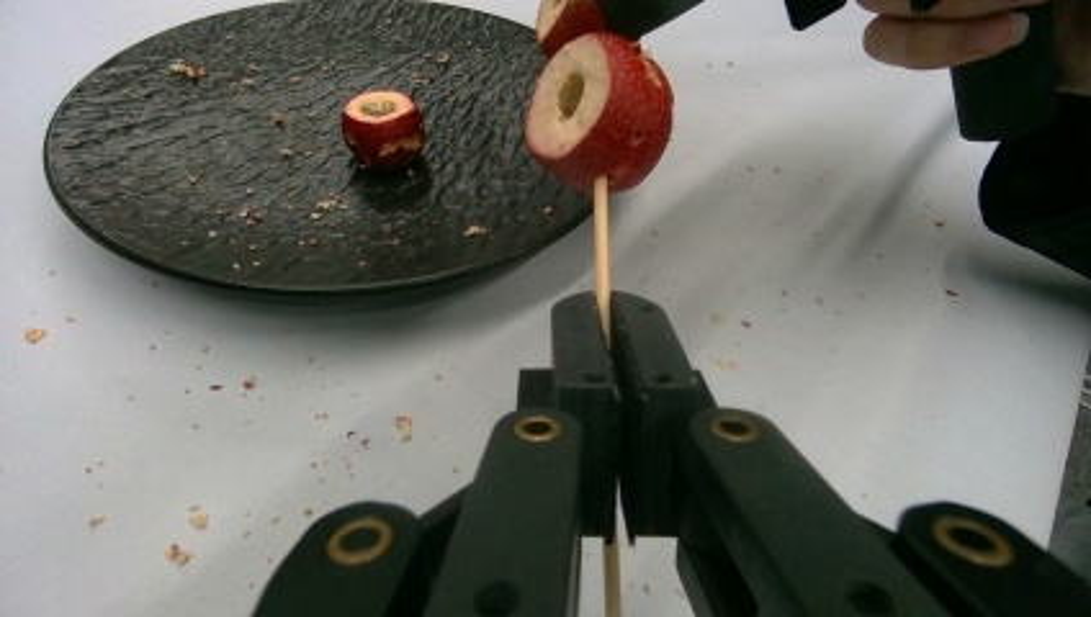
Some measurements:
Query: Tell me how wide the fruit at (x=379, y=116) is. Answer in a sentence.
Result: For the fruit at (x=379, y=116), the width is 1.1 inches.
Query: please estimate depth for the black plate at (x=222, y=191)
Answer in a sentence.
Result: The depth of the black plate at (x=222, y=191) is 7.5 inches.
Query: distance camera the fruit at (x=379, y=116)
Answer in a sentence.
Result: Looking through the camera, the fruit at (x=379, y=116) is about 7.9 inches away.
